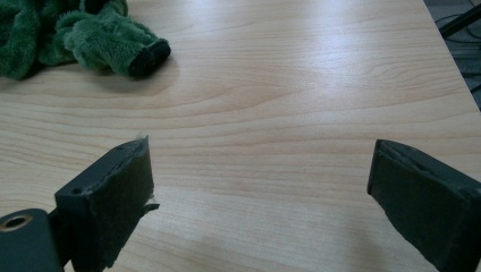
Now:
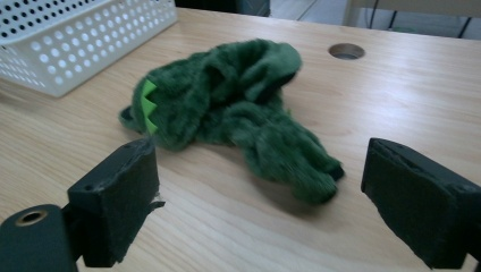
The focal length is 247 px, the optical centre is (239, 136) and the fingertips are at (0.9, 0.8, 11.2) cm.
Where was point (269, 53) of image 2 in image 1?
out of view
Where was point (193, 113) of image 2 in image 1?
[23, 32]
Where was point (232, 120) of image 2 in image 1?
[63, 29]
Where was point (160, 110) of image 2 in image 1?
out of view
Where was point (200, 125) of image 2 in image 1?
[37, 44]
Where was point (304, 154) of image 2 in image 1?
[121, 34]
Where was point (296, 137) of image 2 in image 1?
[117, 25]
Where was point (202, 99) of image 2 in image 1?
[29, 16]
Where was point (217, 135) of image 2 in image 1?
[55, 49]
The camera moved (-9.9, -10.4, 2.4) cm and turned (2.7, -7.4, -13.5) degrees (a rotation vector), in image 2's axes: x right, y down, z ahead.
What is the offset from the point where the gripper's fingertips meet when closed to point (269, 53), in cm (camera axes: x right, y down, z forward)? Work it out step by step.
In image 1: out of view, so can't triangulate
Estimated depth: about 23.8 cm
Right of the camera = (x - centre x) * depth / focal length = (269 - 239) * 23.8 / 247 = 2.9 cm
Down from the camera = (y - centre y) * depth / focal length = (53 - 136) * 23.8 / 247 = -8.0 cm
From the fingertips = (right, down, depth) - fingertips = (2.9, -8.0, 23.8) - (0.9, 0.8, 11.2) = (2.0, -8.8, 12.6) cm
Would the fingertips close on that exact spot? no
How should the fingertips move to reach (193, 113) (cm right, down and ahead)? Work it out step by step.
In image 1: (23, 32)
Lens distortion: small
Corrected for the turn = (23, 32) rotated by (-2.7, 7.4, 13.5) degrees = (102, 15)
Disparity in y = 15 - 113 = -98 px
Pixels from centre = 15 - 136 = -121 px
Depth = (focal length * move down - pixels from centre * move ahead) / disparity = (247 * (-10.4) - (-121) * 2.4) / (-98) = (-2568.8 - (-290.4)) / (-98) = -2278.4 / (-98) = 23.2 cm
Right of the camera = (x - centre x) * depth / focal length = (193 - 239) * 23.2 / 247 = -4.3 cm
Down from the camera = (y - centre y) * depth / focal length = (113 - 136) * 23.2 / 247 = -2.2 cm
From the fingertips = (right, down, depth) - fingertips = (-4.3, -2.2, 23.2) - (0.9, 0.8, 11.2) = (-5.2, -3.0, 12.0) cm
Would the fingertips close on that exact spot? no
